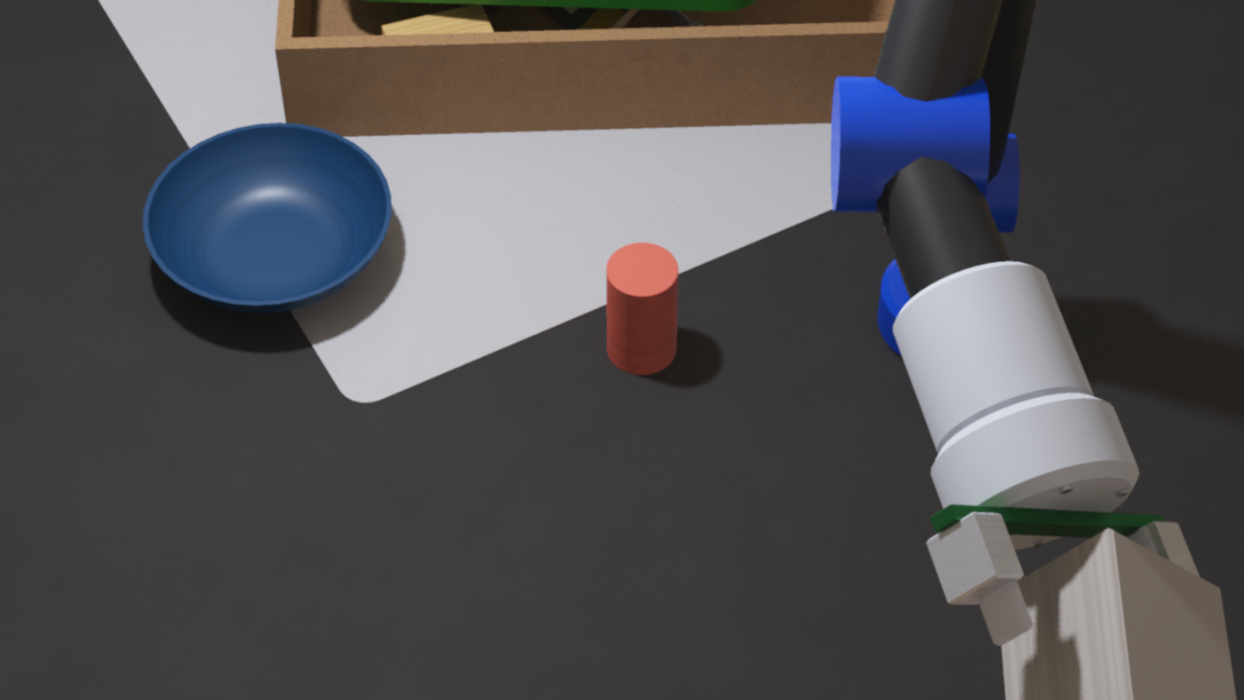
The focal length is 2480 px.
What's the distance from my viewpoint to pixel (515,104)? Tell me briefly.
Roughly 4.9 ft.
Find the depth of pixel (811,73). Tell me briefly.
About 4.9 ft from the camera.
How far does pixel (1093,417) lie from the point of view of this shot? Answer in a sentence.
Its depth is about 3.0 ft.
